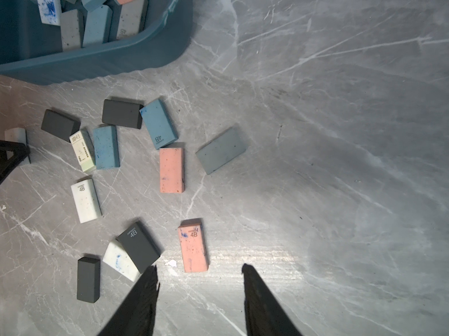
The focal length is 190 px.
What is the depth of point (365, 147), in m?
0.17
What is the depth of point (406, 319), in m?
0.17
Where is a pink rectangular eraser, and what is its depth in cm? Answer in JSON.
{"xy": [192, 246], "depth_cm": 19.8}
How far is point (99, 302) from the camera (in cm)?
23.5
